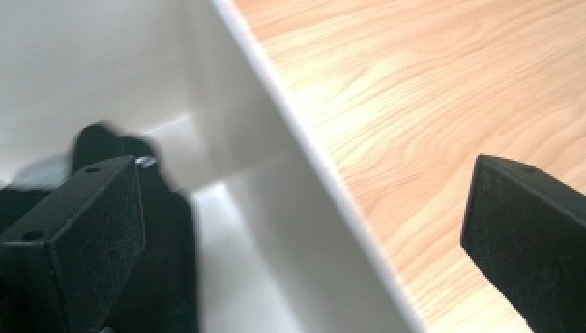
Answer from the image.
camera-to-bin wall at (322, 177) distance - 13.2 cm
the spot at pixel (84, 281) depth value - 7.3 cm
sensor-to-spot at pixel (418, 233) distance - 28.5 cm
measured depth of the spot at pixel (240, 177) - 23.0 cm
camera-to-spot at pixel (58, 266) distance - 6.6 cm
